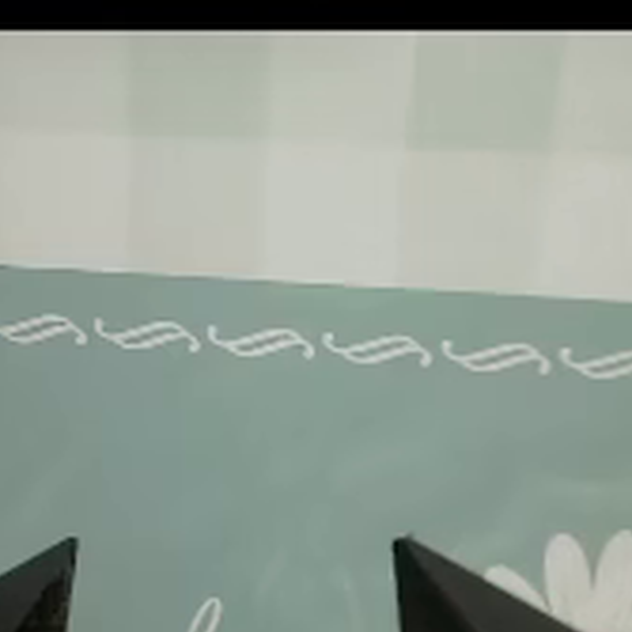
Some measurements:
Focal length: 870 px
please estimate depth for the surface at column 134, row 353
No need to be exact.
It's about 27 centimeters away.
What's the camera's distance to the surface at column 569, row 554? No need to be exact.
Looks like 28 centimeters.
How far is the surface at column 463, row 509 from me, looking through this camera? No need to be exact.
That's 28 centimeters.
Where along the depth axis is the surface at column 35, row 77, counting from the camera? No need to be exact.
Its depth is about 26 centimeters.
The surface at column 274, row 202 — depth? No need to be exact.
About 26 centimeters from the camera.
If you measured straight from the surface at column 96, row 259 to the surface at column 274, row 202 with a ruler, what would you get? No need to be exact.
Straight line: 6 centimeters.
Compute the depth of the surface at column 471, row 550 in camera coordinates. No need to be exact.
Roughly 28 centimeters from the viewpoint.
